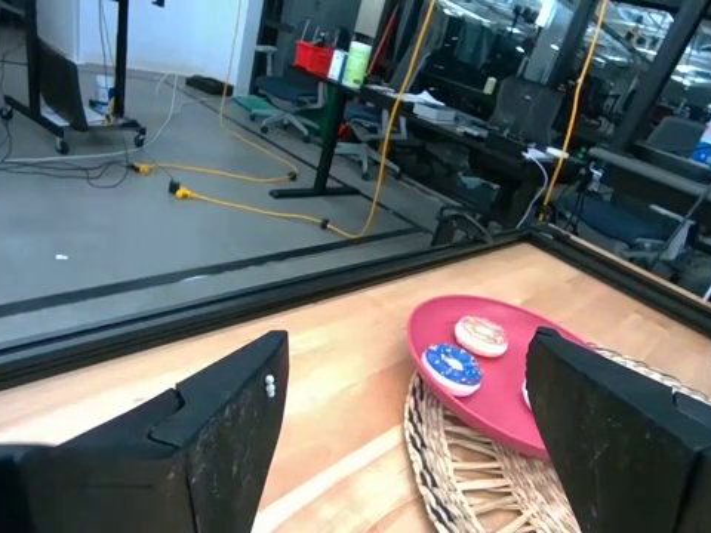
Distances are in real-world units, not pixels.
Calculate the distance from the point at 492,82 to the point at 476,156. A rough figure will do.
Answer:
1.4 m
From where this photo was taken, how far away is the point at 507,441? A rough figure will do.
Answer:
0.3 m
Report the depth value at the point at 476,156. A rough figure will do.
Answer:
2.3 m
